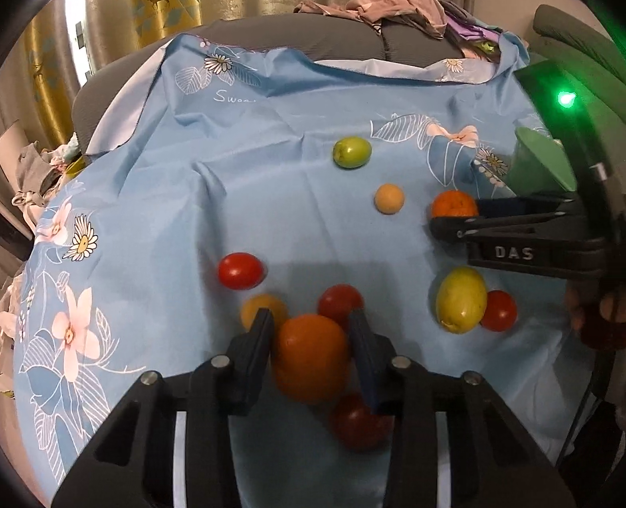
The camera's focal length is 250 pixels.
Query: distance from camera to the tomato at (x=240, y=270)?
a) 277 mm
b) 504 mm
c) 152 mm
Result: c)
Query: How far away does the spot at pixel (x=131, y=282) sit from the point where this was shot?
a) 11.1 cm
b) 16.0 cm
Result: b)
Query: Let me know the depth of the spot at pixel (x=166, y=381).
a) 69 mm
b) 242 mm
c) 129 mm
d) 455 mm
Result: a)
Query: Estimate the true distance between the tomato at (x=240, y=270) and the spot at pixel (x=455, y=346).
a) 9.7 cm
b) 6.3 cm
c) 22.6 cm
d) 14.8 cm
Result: d)
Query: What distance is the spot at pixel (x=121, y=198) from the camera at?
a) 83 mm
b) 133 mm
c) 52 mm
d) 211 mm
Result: d)
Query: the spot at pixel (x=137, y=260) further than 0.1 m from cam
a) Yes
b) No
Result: a)
